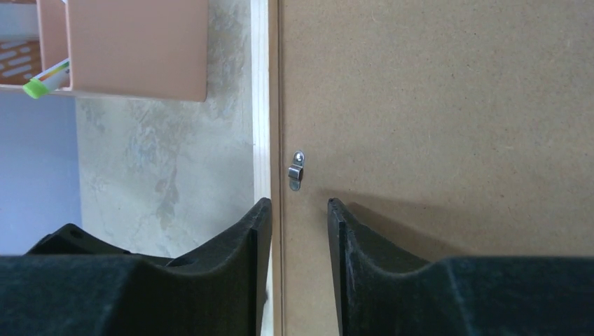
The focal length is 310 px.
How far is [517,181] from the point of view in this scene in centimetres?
11.1

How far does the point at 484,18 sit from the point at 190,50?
18.8cm

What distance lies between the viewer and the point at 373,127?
14.4 cm

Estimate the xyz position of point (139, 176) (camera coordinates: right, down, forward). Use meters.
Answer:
(-0.179, 0.004, 0.333)

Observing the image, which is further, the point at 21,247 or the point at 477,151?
the point at 21,247

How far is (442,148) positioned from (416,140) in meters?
0.011

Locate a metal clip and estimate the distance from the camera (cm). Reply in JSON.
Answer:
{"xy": [296, 170], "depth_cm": 17.1}

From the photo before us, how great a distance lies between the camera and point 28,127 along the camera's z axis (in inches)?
17.70

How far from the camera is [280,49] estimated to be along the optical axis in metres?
0.174

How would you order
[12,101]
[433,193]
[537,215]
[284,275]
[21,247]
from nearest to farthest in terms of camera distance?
[537,215] < [433,193] < [284,275] < [12,101] < [21,247]

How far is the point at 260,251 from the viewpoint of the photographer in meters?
0.100

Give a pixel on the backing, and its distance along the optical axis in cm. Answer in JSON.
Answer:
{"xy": [434, 105], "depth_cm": 12.6}

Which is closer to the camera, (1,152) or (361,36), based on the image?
(361,36)

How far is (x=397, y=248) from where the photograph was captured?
0.282 feet

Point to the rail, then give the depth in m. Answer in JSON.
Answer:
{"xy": [260, 105], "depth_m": 0.199}

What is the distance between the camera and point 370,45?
140 mm

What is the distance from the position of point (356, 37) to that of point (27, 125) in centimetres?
53.1

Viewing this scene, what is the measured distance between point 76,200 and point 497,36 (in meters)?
0.618

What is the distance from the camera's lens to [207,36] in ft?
0.750

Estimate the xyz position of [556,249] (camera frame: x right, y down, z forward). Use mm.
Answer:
(90, 27, 106)
